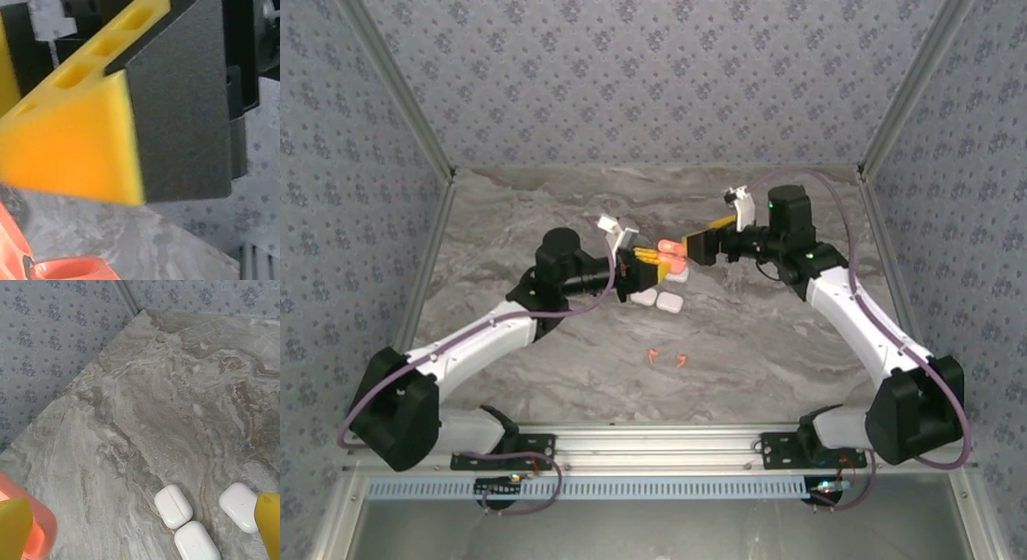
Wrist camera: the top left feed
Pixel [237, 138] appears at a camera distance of 14.1 cm.
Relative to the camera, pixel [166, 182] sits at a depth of 11.7 cm.
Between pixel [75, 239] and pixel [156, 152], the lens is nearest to pixel [156, 152].
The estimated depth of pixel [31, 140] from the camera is 10.6 cm.
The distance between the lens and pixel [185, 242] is 65.2 cm.
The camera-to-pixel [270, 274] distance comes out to 69.8 cm.
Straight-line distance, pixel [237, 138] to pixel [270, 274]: 61.7 cm.
